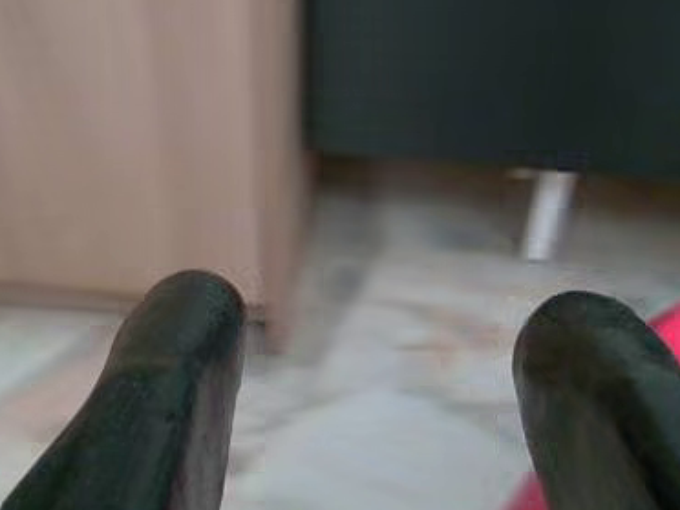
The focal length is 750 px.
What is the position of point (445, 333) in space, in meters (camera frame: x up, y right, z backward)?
(-0.110, 0.146, -1.031)

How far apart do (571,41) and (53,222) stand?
0.643m

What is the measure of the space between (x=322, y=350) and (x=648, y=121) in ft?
1.645

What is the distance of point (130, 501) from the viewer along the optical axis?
0.058 m

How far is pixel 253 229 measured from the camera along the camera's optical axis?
0.864 m

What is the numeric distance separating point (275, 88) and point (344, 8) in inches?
6.51

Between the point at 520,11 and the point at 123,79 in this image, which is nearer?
the point at 123,79

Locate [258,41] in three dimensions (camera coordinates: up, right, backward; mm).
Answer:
(205, -78, -728)

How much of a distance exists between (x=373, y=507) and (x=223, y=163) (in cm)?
41.3

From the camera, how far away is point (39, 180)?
84.5 centimetres

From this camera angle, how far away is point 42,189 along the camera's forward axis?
851 mm

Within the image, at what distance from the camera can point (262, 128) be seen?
786 millimetres

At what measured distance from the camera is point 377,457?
0.862 meters

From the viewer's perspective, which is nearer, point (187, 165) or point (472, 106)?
point (187, 165)

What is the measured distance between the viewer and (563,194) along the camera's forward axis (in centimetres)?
109.2

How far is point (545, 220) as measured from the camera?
1.123 m

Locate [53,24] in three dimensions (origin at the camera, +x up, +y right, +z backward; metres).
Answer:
(0.223, -0.278, -0.729)

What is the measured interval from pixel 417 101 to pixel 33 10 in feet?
1.460

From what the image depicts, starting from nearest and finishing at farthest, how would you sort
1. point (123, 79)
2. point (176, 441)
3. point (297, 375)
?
1. point (176, 441)
2. point (123, 79)
3. point (297, 375)

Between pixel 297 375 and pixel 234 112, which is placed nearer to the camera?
pixel 234 112

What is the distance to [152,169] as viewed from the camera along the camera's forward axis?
32.47 inches

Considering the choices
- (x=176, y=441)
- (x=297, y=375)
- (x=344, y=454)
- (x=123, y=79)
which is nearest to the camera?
(x=176, y=441)

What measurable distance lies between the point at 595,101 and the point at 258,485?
607 millimetres
